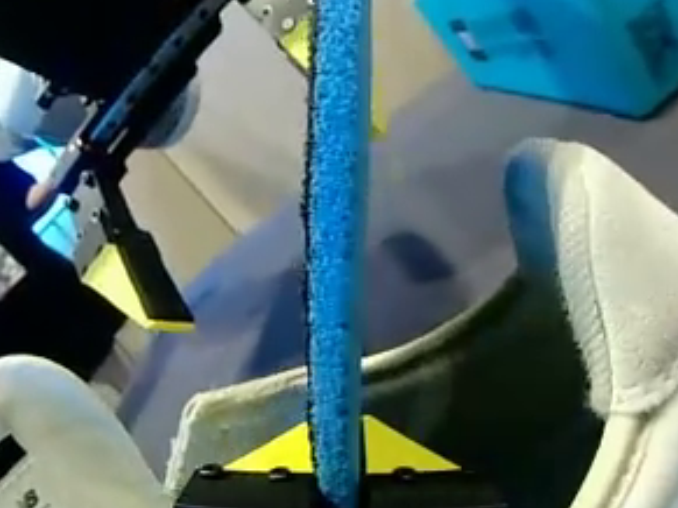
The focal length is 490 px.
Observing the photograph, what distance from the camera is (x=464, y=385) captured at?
12.2cm

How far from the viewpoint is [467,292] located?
283mm

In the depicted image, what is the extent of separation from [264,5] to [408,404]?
12.9cm

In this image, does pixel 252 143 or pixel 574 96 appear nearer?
pixel 574 96

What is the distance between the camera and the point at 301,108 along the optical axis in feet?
5.304

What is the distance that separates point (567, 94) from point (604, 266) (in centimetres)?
35.7

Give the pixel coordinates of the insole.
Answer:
[334,182]

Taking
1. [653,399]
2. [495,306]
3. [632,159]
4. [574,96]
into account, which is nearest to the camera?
[653,399]

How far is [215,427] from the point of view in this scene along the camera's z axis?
116 millimetres

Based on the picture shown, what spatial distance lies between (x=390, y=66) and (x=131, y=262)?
156.7cm

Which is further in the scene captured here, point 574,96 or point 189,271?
point 189,271

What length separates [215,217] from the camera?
2.010m

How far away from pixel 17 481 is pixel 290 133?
5.456ft

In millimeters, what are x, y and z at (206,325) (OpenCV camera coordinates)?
(-173, 93, 620)

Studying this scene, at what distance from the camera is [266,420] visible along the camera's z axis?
119 millimetres

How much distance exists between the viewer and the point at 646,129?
26.3 centimetres

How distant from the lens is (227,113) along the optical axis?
170.1 centimetres

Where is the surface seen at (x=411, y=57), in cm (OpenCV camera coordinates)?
(24.6, -67.3, 157.4)
